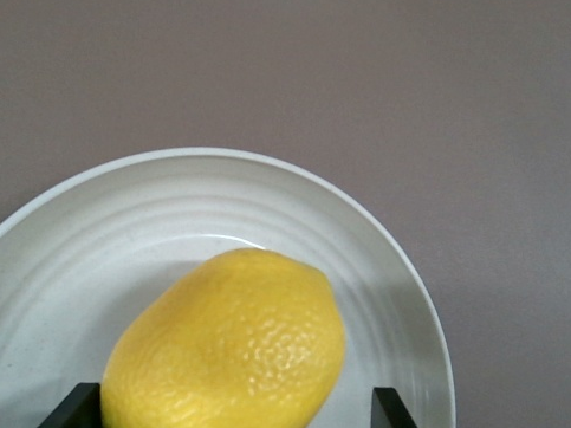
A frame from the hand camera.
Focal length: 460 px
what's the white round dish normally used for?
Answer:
holding or serving food
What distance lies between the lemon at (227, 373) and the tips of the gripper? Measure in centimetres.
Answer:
5.2
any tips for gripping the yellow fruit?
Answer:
Close the jaws gently around its sides so it doesn't get squashed or slip out.
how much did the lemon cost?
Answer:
I can't tell its price from a photo.
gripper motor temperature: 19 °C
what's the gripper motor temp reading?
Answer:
19 °C
